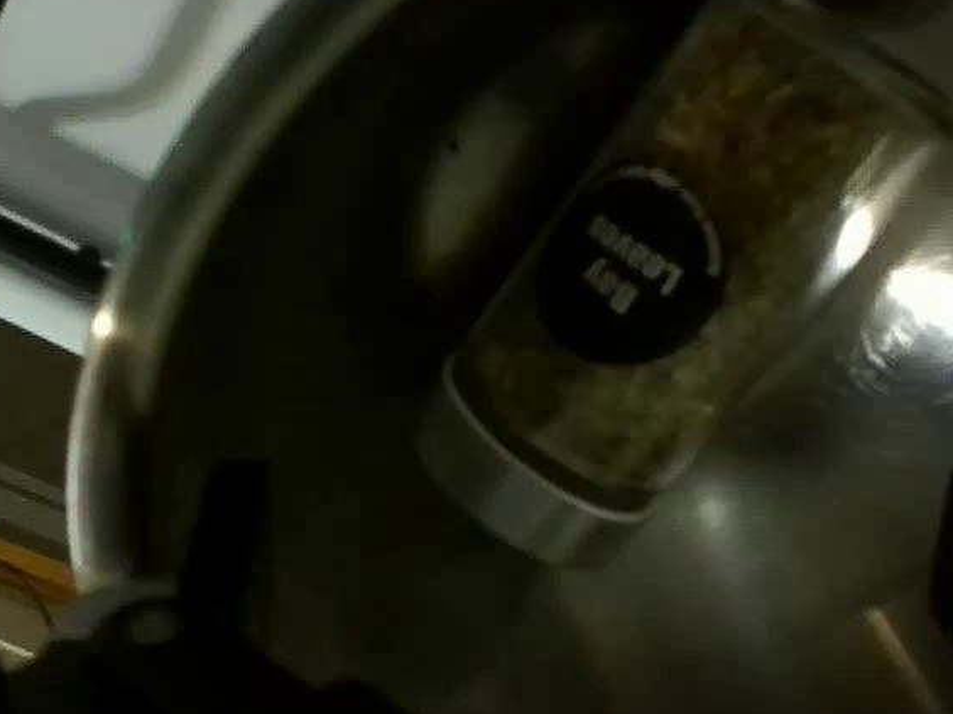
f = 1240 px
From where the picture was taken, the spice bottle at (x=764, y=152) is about seven inches away.
